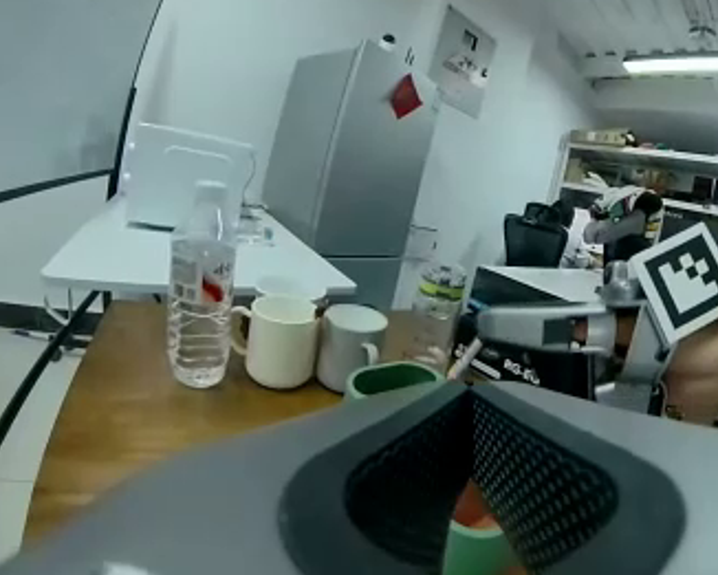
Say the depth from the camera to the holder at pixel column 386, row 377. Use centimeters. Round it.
About 33 cm.

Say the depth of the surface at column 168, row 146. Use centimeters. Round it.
About 78 cm.

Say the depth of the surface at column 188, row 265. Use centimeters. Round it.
About 34 cm.

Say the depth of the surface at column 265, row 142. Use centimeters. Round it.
About 160 cm.

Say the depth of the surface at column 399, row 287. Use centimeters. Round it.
About 209 cm.

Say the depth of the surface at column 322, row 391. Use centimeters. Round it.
About 43 cm.

